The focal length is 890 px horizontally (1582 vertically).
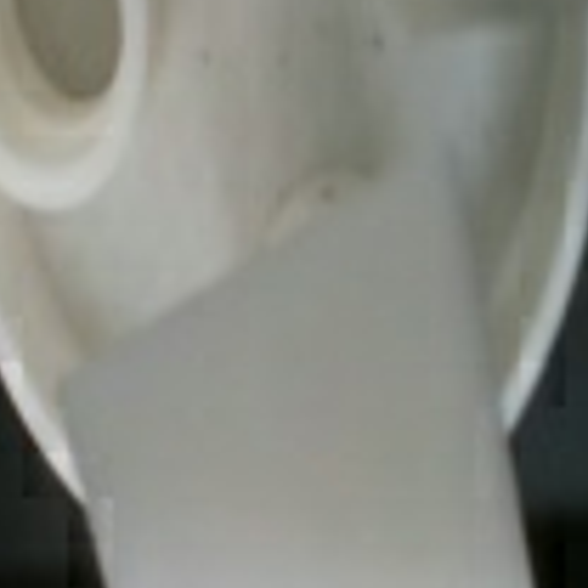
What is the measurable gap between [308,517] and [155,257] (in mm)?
90

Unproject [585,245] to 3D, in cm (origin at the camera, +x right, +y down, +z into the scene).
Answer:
(5.3, -0.5, 16.6)

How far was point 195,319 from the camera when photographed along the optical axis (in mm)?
73

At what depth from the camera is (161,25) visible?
147 millimetres

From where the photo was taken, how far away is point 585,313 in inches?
6.63

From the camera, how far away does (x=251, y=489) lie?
75 mm

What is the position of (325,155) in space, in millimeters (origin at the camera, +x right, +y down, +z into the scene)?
(5, -13, 155)

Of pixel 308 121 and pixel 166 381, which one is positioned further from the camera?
pixel 308 121

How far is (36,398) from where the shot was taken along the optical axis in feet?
0.483

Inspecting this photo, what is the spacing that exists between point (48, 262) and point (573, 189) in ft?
0.296

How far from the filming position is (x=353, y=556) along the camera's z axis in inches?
2.98

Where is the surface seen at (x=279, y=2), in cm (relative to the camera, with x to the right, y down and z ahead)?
(-0.2, -2.8, 15.2)

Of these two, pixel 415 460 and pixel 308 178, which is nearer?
pixel 415 460

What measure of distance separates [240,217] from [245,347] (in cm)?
8.6

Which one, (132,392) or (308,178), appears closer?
(132,392)

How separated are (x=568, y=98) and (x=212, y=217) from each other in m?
0.060

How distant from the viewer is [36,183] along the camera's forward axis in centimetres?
13.9

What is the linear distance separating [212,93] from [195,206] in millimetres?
12

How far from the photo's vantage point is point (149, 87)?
5.57 inches

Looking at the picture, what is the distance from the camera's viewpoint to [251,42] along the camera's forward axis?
153 millimetres
